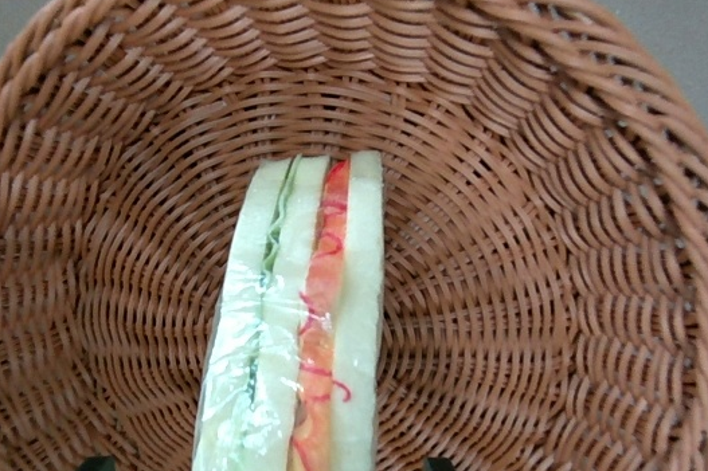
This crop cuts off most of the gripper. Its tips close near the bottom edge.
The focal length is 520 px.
### wrist camera: gripper needs up or down to point at the basket seen at column 558, row 350?
up

### If you want to line up with the basket seen at column 558, row 350, is it a left or a right move?
right

### Ignoring left-right and up-down, how far ahead of the fingers along the gripper's pointing direction is the basket seen at column 558, row 350?
56 millimeters

